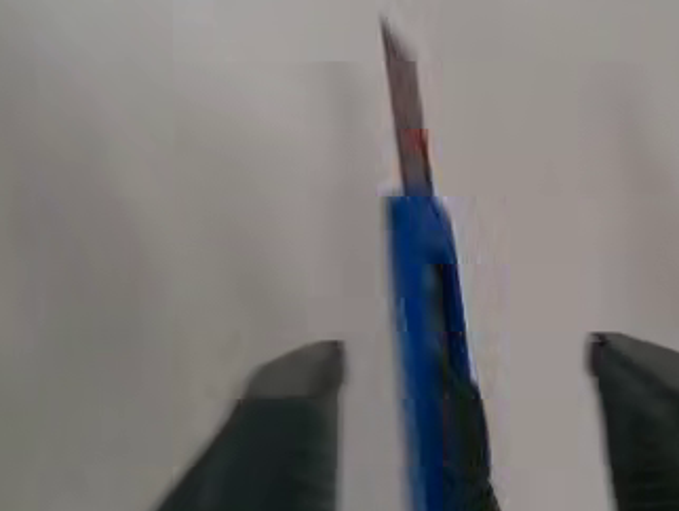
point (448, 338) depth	0.114m
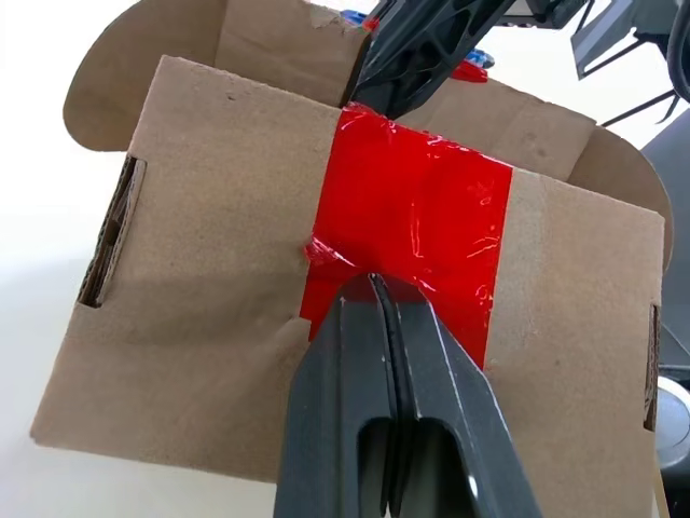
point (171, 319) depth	0.090m
